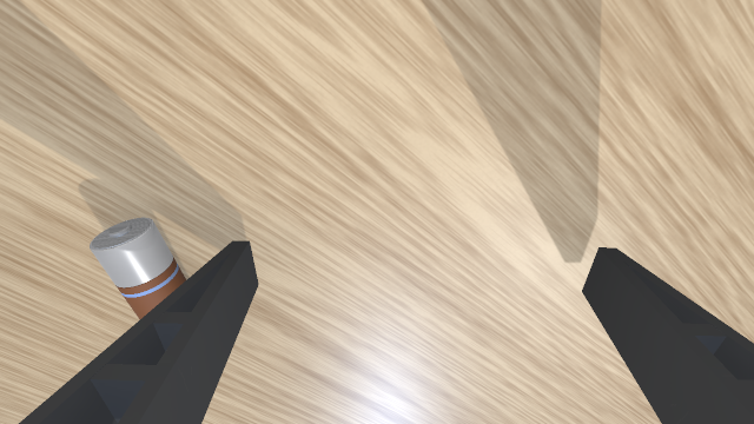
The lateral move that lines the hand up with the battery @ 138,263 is 3 in left.
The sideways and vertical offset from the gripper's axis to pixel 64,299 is 4 in left and 1 in down.
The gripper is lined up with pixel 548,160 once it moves 1 in right and 1 in up.
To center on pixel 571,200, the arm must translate right.
